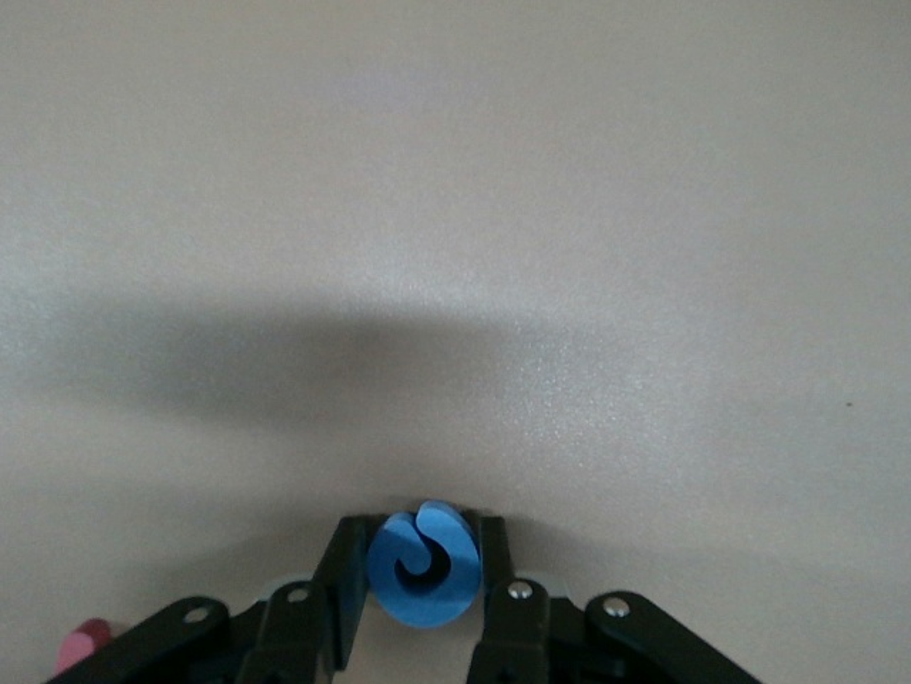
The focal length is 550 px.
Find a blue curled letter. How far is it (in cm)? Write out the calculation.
Position in the image: (422, 556)
Edge pixels: (403, 514), (445, 623)
Size in pixels = sqrt((445 - 403)**2 + (623 - 514)**2) = 117 px
True size ~ 3.1 cm
Distance = focal length * true size / size in pixels = 550 * 3.1 / 117 = 14.6 cm
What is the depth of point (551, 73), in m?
0.164
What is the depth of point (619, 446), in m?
0.161
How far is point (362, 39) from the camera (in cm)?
16.2
